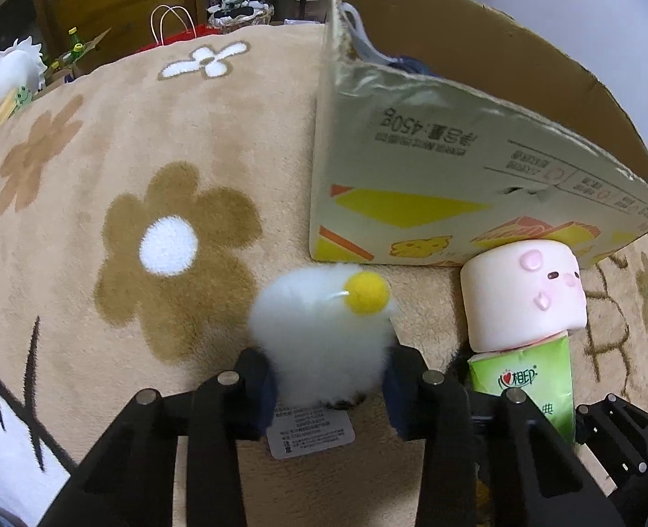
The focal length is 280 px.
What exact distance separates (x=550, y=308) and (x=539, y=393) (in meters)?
0.040

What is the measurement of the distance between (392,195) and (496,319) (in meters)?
0.081

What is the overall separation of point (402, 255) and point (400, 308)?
0.029m

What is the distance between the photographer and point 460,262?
0.143 metres

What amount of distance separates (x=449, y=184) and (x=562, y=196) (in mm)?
50

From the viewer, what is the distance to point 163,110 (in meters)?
0.180

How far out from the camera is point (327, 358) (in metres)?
0.092

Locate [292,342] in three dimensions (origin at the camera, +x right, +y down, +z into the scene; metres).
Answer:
(-0.011, 0.027, 0.094)

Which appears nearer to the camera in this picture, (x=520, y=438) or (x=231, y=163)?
(x=520, y=438)

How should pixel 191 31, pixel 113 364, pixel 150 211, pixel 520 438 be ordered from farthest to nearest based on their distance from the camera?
pixel 191 31
pixel 150 211
pixel 113 364
pixel 520 438

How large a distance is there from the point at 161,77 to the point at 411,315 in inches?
11.90

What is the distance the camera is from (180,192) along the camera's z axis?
15.3cm

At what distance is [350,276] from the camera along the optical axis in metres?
0.105

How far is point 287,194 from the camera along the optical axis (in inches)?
6.35

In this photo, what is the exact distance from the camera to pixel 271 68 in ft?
0.688

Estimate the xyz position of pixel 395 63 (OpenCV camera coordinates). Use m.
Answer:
(0.018, -0.052, 0.059)

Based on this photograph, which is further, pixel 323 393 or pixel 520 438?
pixel 323 393

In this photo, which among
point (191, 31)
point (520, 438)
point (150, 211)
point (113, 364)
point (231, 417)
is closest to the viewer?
point (520, 438)

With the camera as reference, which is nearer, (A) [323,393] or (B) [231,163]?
(A) [323,393]

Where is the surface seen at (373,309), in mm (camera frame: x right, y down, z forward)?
(17, 16, 96)

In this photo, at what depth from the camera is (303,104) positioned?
0.631ft

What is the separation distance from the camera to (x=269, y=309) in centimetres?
10.0

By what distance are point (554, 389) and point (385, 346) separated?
0.284 ft
